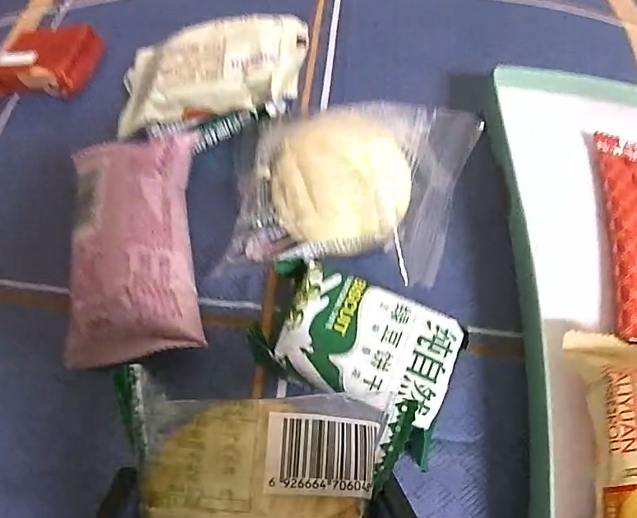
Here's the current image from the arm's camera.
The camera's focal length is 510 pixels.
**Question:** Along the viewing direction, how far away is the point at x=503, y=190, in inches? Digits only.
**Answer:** 8.8

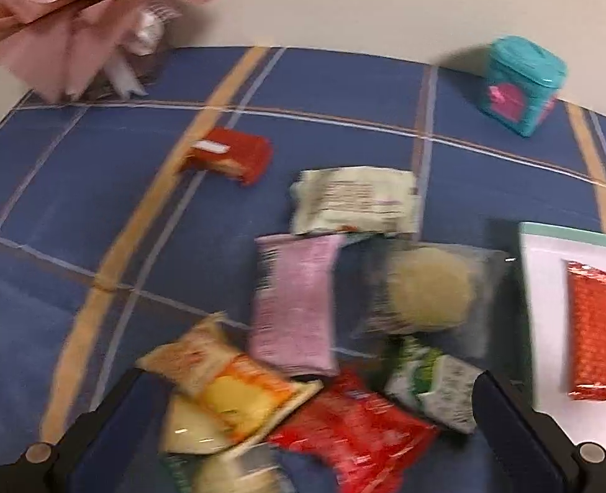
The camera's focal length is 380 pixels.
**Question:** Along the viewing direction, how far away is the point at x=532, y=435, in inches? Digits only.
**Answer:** 2.7

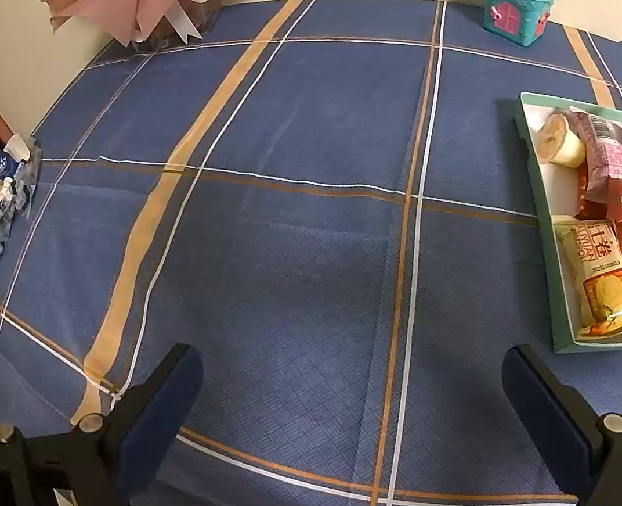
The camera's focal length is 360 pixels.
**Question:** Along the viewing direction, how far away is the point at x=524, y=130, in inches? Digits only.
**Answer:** 10.0

